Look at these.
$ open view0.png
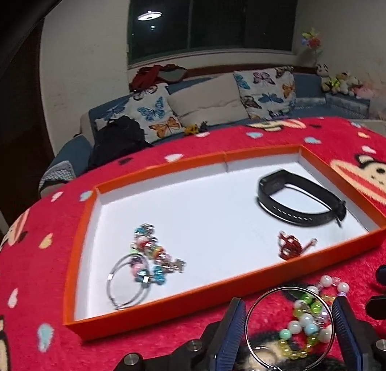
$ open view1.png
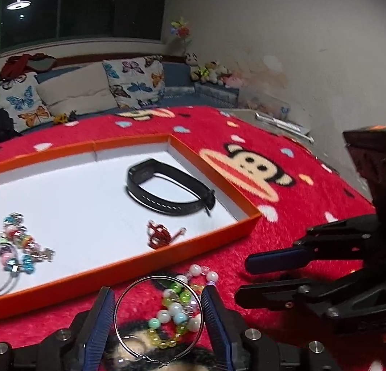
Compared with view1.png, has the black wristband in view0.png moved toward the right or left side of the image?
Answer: right
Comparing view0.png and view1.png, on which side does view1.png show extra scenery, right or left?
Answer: right
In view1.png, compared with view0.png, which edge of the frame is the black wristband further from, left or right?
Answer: right
